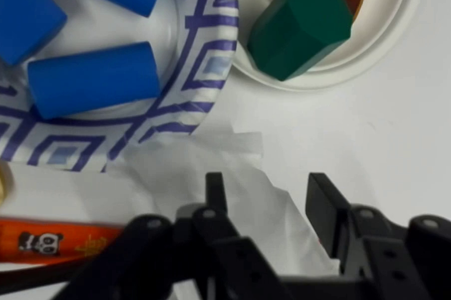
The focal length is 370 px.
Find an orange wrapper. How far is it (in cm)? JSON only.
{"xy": [19, 242], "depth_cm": 21.0}
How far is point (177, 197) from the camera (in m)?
0.18
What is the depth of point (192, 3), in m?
0.19
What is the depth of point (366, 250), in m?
0.10
